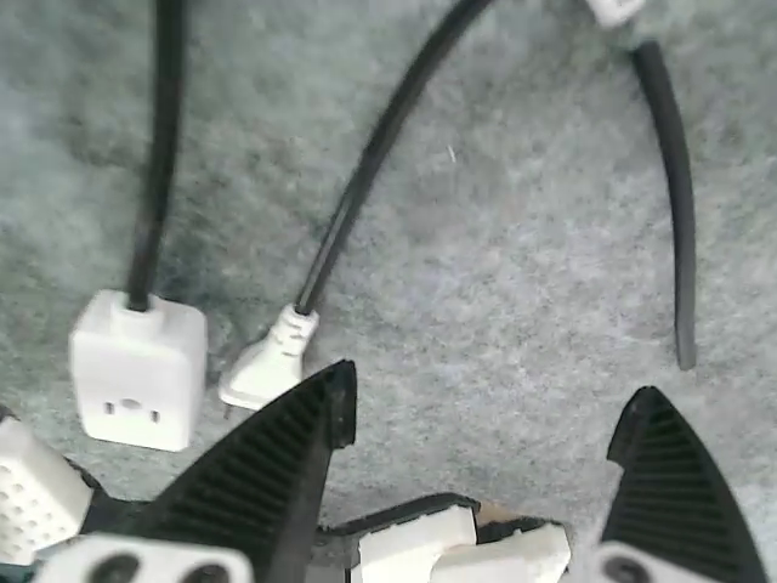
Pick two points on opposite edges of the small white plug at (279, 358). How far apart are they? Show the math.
Physical size ≈ 3.5 cm
Endpoints: (237, 405), (317, 317)
Apparent size = √((317 − 237)² + (405 − 317)²) = 119 px
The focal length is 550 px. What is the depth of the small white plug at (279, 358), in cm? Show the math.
Distance = focal length × physical size ÷ apparent size = 550 × 3.5 ÷ 119 = 16.2 cm
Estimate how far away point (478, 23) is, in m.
0.105
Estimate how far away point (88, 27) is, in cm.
9.9
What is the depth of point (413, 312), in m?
0.163
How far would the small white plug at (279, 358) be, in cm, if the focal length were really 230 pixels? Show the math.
Distance = focal length × physical size ÷ apparent size = 230 × 3.5 ÷ 119 = 6.8 cm
